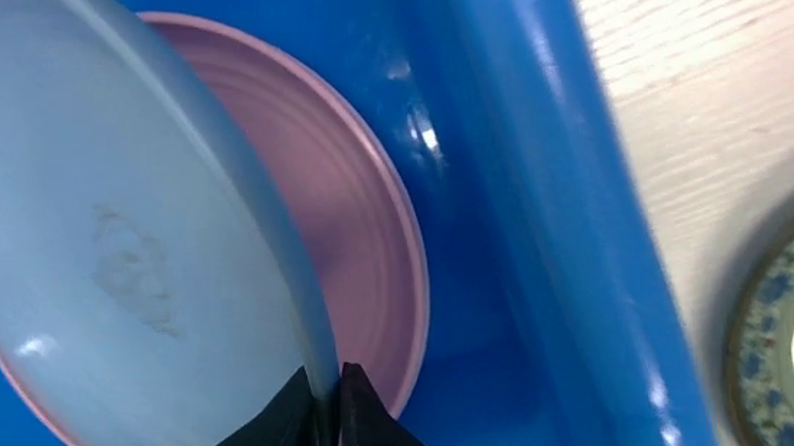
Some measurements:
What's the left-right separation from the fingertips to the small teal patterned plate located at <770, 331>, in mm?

153 mm to the right.

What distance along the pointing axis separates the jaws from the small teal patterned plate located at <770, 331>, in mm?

38 mm.

